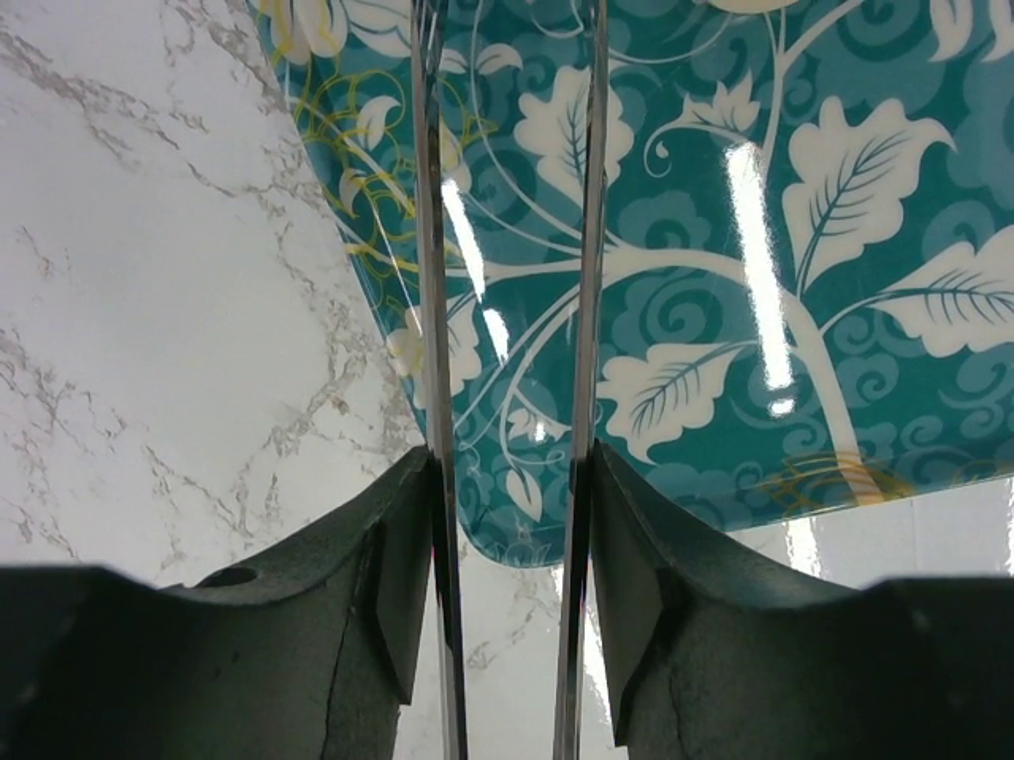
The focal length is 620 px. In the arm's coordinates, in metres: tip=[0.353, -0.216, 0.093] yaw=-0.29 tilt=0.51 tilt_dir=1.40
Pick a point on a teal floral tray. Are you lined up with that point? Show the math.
Teal floral tray: pixel (808, 296)
Going straight down, the gripper lands at: (527, 356)
Offset right in the picture ≈ 0.092 m
Offset up in the picture ≈ 0.022 m
Picture right, in the arm's axes = (cos(yaw), sin(yaw)) = (cos(-0.29), sin(-0.29)) = (0.958, -0.286)
Picture up, in the arm's axes = (-sin(yaw), cos(yaw)) = (0.286, 0.958)
Move = offset right * picture right + offset up * picture up = 0.092 * (0.958, -0.286) + 0.022 * (0.286, 0.958) = (0.094, -0.005) m
Goal = tip + move = (0.353, -0.216) + (0.094, -0.005) = (0.447, -0.221) m
Length of the move = sqrt(0.094^2 + (-0.005)^2) = 0.094 m
Lined up (within 0.02 m)? 0.094 >= 0.02, so no
